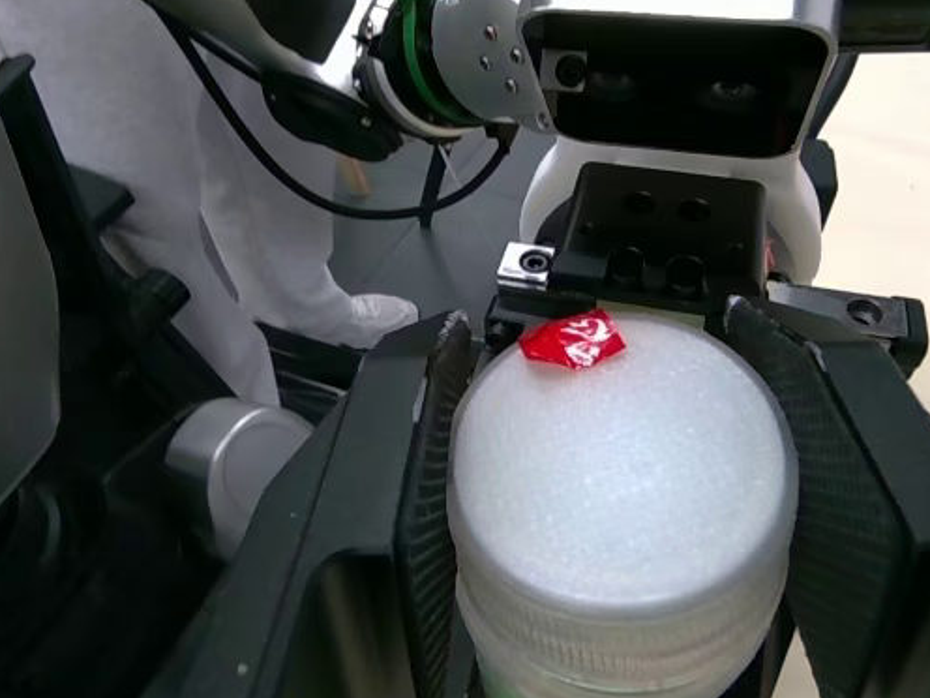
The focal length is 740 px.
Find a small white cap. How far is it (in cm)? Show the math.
Position in the image: (625, 488)
Opposite edges: (450, 520), (792, 520)
Span in pixels = 792 − 450 = 342 px
Real span ≈ 3.3 cm
Depth = focal length × real span ÷ span in pixels = 740 × 3.3 ÷ 342 = 7.1 cm
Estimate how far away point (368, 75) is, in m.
0.287
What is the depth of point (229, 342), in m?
0.897
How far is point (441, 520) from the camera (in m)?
0.072
